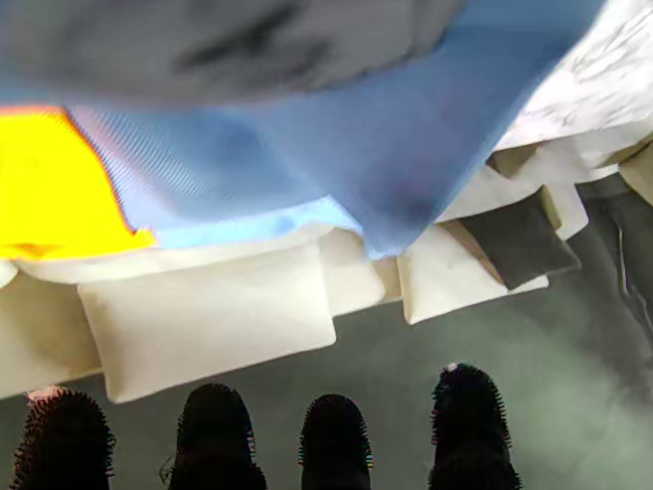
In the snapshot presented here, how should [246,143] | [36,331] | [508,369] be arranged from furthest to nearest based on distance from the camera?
[508,369] → [36,331] → [246,143]

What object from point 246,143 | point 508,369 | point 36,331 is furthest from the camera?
point 508,369

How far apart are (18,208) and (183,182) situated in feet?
0.226

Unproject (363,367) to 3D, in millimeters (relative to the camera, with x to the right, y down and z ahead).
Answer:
(52, 173, 754)

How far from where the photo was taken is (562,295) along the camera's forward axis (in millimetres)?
967

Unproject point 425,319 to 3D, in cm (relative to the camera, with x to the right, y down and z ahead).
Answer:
(15.4, 11.6, 82.8)

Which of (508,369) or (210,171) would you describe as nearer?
(210,171)

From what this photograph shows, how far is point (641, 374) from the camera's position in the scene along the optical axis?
97.7 cm

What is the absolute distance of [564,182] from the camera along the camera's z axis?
1.083 meters

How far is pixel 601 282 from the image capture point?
1.021m

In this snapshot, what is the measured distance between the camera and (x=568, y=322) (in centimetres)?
94.6

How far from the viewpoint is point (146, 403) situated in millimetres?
623

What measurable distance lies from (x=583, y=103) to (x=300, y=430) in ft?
1.632

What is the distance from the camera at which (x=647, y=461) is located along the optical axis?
35.97 inches

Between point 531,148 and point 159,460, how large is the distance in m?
0.843

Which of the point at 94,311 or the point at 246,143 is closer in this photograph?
the point at 246,143

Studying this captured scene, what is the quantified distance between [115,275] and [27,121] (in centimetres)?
50.5

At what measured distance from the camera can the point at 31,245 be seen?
0.706 ft

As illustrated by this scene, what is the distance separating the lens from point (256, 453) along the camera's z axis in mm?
645

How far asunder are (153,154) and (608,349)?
3.290ft

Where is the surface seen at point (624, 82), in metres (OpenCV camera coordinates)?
(0.292, -0.157, 0.537)

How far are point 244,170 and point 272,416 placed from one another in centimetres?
55.7

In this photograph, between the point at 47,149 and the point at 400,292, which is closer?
the point at 47,149
